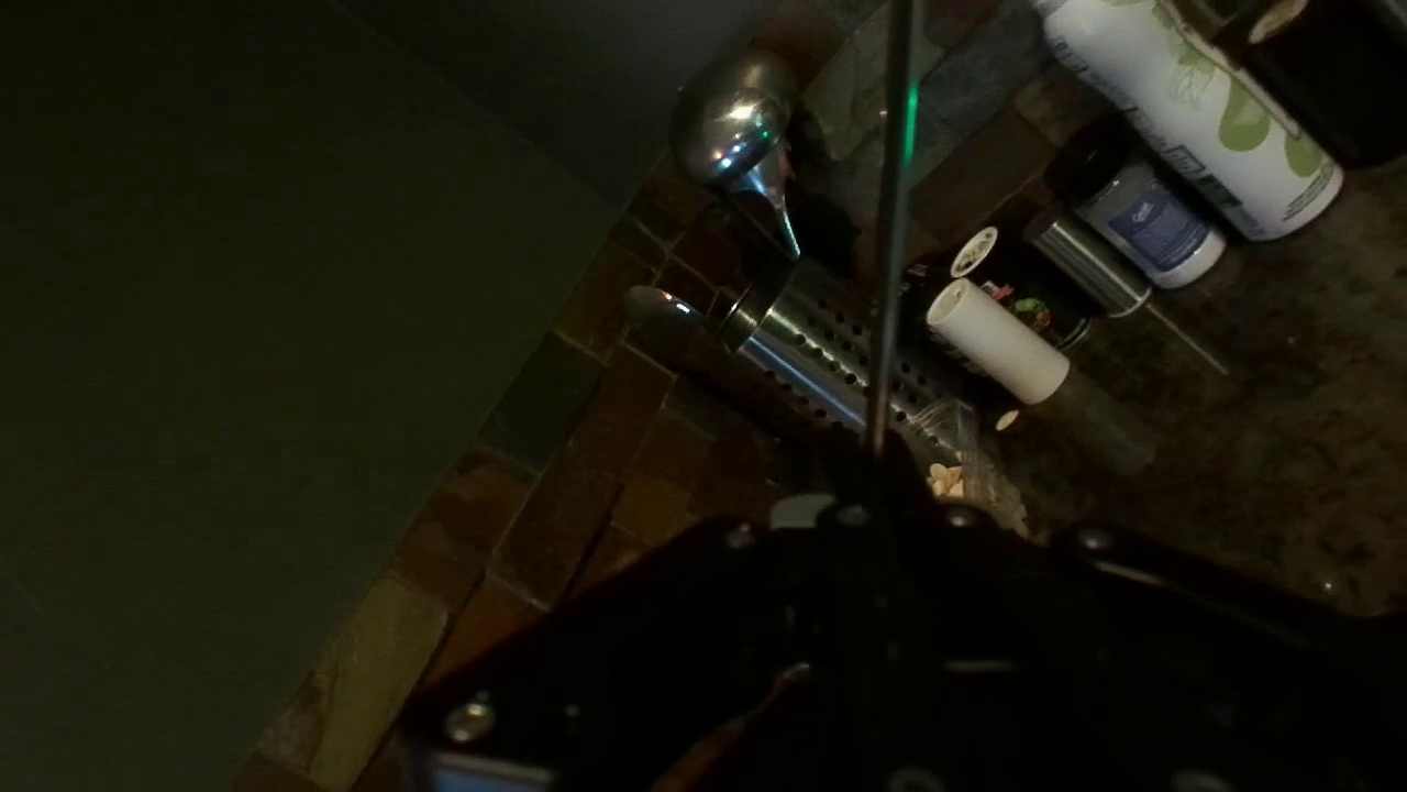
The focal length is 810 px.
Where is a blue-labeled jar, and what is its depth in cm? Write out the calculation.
Location: (1101, 177)
Opposite edges: (1068, 140), (1199, 276)
Apparent size = √((1199 − 1068)² + (276 − 140)²) = 189 px
True size ≈ 11.0 cm
Distance = focal length × true size ÷ apparent size = 810 × 11.0 ÷ 189 = 47.1 cm
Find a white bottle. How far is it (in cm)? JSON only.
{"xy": [1199, 108], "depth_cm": 40.4}
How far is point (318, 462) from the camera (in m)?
0.453
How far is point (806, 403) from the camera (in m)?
0.560
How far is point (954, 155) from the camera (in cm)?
52.1
